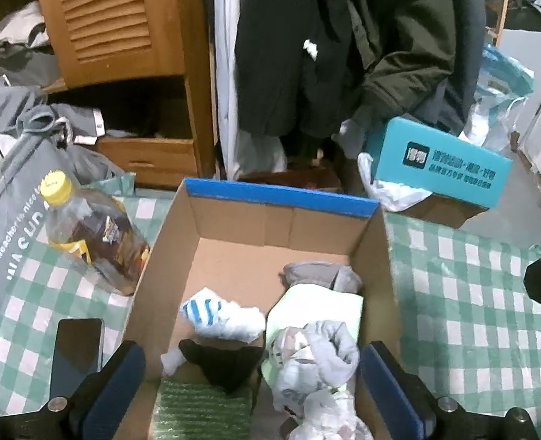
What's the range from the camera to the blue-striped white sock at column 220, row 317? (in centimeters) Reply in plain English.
Looking through the camera, the blue-striped white sock at column 220, row 317 is about 28.5 centimeters away.
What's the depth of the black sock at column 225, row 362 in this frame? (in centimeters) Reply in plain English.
From the lens, the black sock at column 225, row 362 is about 26.0 centimeters away.
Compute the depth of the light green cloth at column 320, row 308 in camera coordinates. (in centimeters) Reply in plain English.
The camera is separated from the light green cloth at column 320, row 308 by 28.2 centimeters.
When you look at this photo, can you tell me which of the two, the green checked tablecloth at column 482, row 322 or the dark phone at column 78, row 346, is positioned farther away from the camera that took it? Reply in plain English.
For the green checked tablecloth at column 482, row 322 versus the dark phone at column 78, row 346, the deeper object is the green checked tablecloth.
